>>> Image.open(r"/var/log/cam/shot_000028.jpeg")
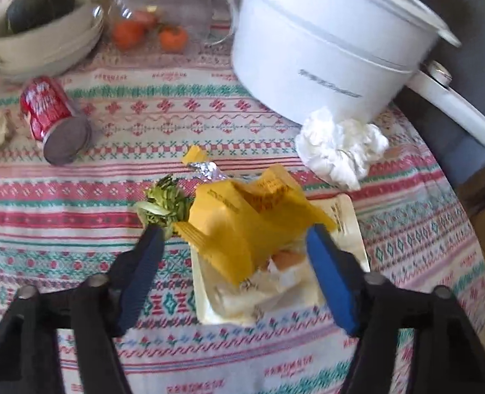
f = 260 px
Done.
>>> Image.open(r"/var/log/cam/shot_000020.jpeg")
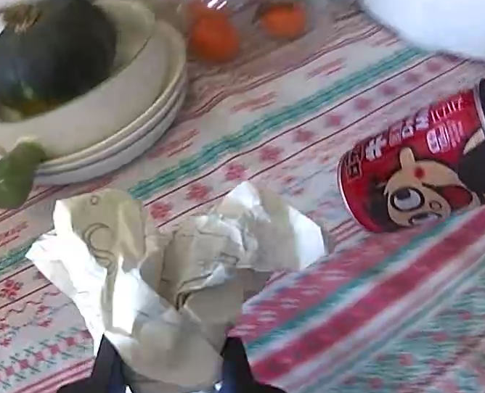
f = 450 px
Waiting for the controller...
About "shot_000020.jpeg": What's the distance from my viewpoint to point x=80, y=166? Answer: 276 mm.
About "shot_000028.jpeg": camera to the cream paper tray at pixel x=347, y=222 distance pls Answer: 223 mm.
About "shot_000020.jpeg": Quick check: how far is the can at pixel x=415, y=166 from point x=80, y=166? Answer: 204 mm.
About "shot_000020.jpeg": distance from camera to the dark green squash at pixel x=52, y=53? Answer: 262 mm.
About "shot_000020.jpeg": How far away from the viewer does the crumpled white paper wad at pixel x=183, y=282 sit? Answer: 112 mm.
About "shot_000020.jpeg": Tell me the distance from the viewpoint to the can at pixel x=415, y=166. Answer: 171 mm.
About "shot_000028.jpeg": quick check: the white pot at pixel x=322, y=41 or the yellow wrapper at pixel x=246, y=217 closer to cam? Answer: The yellow wrapper.
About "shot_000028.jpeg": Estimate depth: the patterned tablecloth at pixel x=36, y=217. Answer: 162 mm.
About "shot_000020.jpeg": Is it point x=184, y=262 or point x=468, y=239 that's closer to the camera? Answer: Point x=184, y=262.
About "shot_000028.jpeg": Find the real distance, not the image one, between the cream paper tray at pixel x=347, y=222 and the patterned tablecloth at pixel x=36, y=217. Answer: 270 mm.
